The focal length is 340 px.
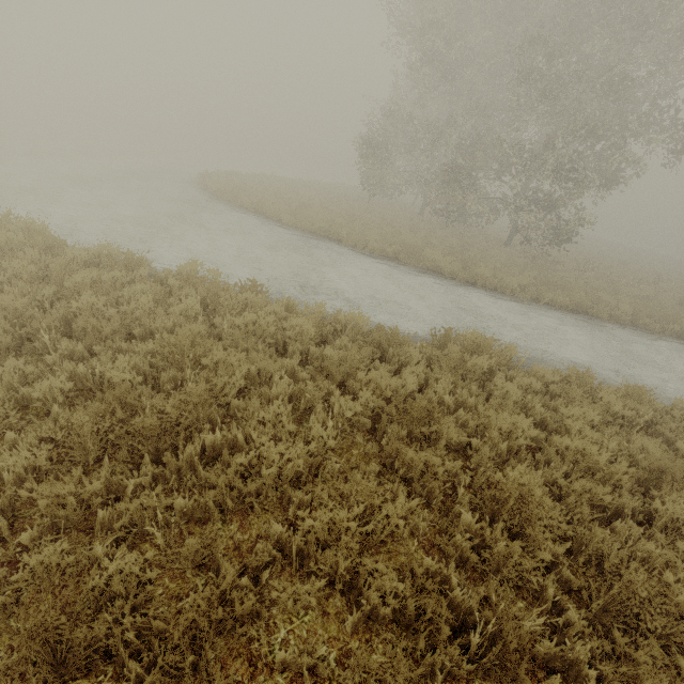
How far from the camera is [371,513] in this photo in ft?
11.8

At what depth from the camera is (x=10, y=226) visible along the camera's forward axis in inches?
284

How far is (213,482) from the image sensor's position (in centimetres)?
323

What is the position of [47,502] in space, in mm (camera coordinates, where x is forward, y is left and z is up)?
(2727, 2347, -1282)

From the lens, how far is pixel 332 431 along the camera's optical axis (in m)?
4.22

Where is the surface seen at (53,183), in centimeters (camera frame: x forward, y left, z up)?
(1485, 1251, 689)

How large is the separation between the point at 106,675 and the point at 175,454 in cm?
189

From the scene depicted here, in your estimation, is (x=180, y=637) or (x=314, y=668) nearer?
(x=180, y=637)

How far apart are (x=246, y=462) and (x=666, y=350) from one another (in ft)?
46.0

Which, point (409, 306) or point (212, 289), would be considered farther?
point (409, 306)

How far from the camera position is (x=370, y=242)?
14.9 metres

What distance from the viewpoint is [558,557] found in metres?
3.50

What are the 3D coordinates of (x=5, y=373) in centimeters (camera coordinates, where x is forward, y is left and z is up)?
(410, 403, -38)

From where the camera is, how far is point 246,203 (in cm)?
1769

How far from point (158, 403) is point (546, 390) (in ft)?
22.8

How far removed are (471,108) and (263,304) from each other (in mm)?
16287

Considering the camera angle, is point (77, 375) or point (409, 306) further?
point (409, 306)

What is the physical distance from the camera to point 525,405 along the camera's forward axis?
5.85 meters

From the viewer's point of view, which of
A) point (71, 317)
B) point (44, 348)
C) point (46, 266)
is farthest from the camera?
point (46, 266)

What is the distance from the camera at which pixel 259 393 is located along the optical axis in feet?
15.4

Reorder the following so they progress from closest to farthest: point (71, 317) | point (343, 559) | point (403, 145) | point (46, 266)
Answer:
point (343, 559) → point (71, 317) → point (46, 266) → point (403, 145)

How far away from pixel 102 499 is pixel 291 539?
1685 mm
